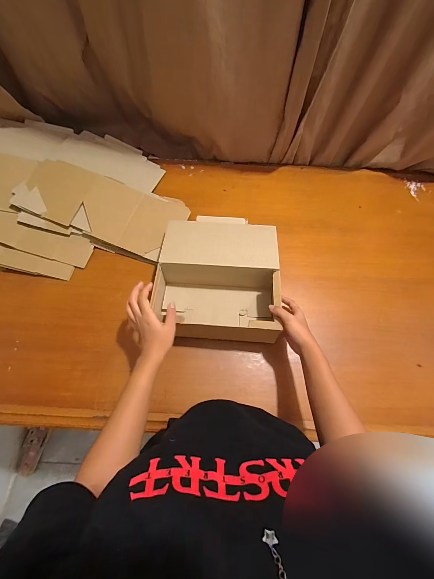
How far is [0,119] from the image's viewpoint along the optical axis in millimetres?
737

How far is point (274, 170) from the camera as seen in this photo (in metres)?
0.82

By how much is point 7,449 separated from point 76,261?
0.90 meters

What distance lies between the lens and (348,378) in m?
0.58

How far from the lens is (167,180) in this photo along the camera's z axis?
30.46 inches

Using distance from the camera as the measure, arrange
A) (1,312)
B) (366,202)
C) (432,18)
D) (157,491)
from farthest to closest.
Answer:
(366,202)
(1,312)
(432,18)
(157,491)

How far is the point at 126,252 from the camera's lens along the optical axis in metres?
0.67

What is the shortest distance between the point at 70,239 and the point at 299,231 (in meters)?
0.62

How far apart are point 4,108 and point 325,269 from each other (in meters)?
0.95

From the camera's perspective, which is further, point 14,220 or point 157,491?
point 14,220

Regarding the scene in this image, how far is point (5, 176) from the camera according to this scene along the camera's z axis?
2.209 ft

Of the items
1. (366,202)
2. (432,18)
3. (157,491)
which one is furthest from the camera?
(366,202)

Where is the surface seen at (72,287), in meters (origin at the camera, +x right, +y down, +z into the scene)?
(-0.363, -0.005, 0.647)

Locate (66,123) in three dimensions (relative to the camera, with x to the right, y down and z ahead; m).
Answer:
(-0.468, -0.515, 0.801)

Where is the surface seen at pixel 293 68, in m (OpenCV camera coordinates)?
(0.167, -0.482, 0.564)

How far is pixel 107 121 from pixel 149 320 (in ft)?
2.39

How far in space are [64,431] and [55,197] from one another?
1030mm

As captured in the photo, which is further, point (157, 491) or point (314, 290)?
point (314, 290)

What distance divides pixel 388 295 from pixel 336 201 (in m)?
0.31

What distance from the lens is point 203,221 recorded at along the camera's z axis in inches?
25.20

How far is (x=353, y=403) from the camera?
563 mm

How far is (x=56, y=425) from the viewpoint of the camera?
1.731 feet
